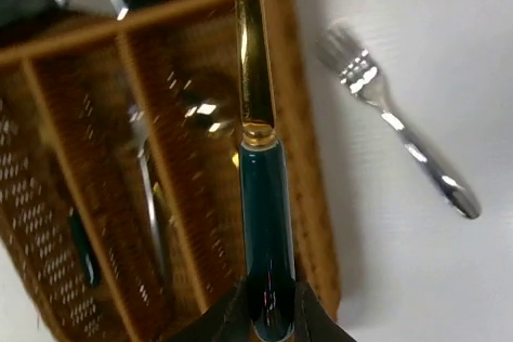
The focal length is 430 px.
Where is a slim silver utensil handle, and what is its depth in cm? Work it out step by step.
Location: (446, 179)
Opposite edges: (396, 117), (476, 216)
Size in pixels = sqrt((476 - 396)^2 + (216 - 117)^2) = 127 px
Real size ≈ 9.3 cm
Distance from the camera = focal length * real size / size in pixels = 430 * 9.3 / 127 = 31.5 cm
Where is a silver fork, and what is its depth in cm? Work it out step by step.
Location: (340, 52)
Opposite edges: (324, 33), (480, 206)
Size in pixels = sqrt((480 - 324)^2 + (206 - 33)^2) = 233 px
Real size ≈ 16.2 cm
Distance from the camera = focal length * real size / size in pixels = 430 * 16.2 / 233 = 29.9 cm
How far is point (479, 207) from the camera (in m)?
0.30
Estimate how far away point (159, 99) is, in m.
0.29
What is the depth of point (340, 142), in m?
0.31
